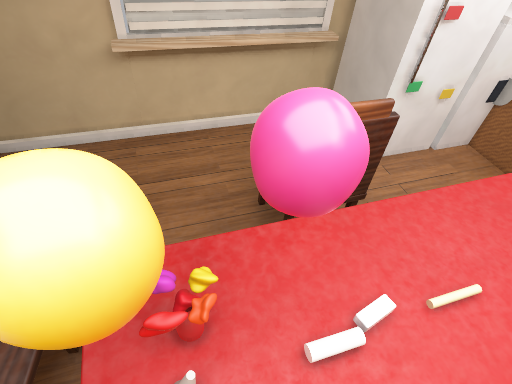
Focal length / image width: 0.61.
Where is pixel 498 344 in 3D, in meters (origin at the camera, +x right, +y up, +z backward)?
(0.872, -0.548, -1.154)

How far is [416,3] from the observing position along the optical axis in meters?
2.202

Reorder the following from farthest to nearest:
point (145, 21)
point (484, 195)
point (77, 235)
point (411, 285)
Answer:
point (145, 21), point (484, 195), point (411, 285), point (77, 235)

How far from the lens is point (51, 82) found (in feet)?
8.547

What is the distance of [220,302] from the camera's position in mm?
1189

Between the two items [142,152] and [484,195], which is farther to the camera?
[142,152]

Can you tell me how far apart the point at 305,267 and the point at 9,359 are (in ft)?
3.977

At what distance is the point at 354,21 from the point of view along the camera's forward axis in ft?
9.370

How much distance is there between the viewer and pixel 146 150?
9.736 ft

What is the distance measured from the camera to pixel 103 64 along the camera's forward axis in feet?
8.638

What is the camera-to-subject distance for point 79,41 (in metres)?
2.467

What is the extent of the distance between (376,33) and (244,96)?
1.309 metres

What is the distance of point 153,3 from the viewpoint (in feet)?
7.879

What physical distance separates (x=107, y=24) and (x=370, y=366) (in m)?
2.764

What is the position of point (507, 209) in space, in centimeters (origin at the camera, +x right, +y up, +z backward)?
(129.6, -9.0, -165.5)

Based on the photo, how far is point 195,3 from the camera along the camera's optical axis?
97.96 inches

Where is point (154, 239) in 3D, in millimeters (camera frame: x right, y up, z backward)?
(-169, -79, -535)

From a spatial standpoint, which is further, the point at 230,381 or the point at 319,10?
the point at 319,10

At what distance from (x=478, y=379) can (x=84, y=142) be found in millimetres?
3194

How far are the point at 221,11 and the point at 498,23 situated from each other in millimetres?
2154

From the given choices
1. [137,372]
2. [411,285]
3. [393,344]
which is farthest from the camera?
[411,285]

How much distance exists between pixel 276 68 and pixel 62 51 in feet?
5.987
